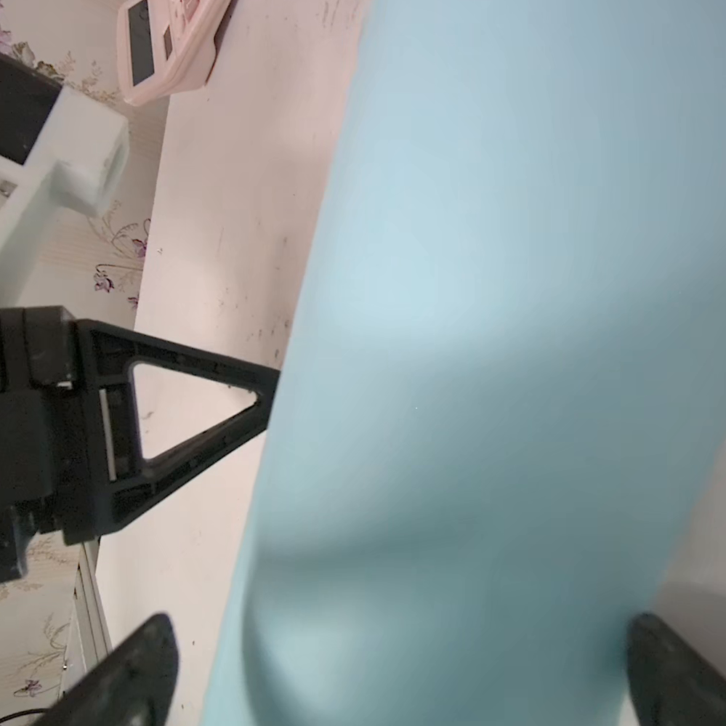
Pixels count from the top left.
Is the calculator inside 800 mm of the manipulator's finger tips? Answer yes or no. Answer: Yes.
